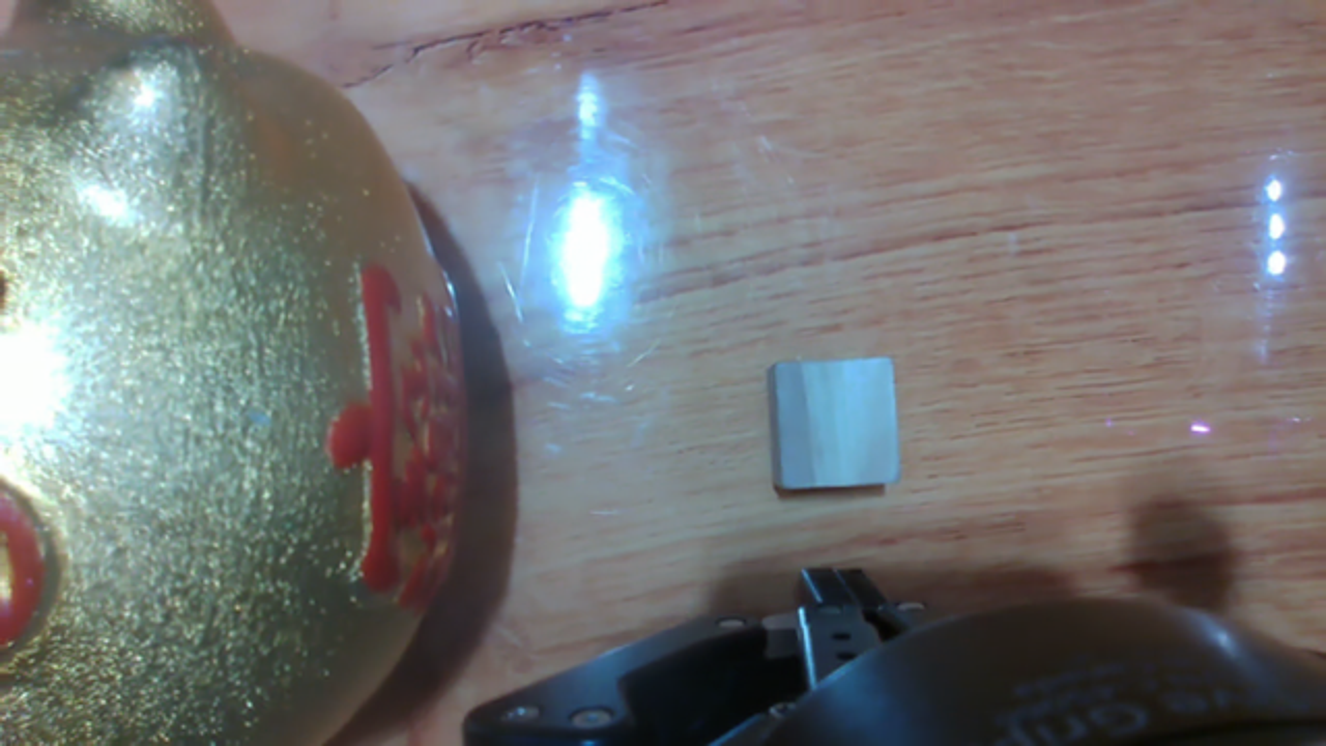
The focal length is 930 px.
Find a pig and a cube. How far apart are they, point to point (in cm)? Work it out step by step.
Pig: at (208, 351), depth ~ 13.9 cm
Cube: at (836, 423), depth ~ 21.8 cm
Difference across the image ~ 10.7 cm
Depth difference = 21.8 - 13.9 = 7.9 cm
Distance = sqrt(difference across the image**2 + depth difference**2) = sqrt(10.7**2 + 7.9**2) = 13.3 cm
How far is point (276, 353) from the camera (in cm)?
14.5
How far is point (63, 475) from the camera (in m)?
0.129
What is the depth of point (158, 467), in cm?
13.4
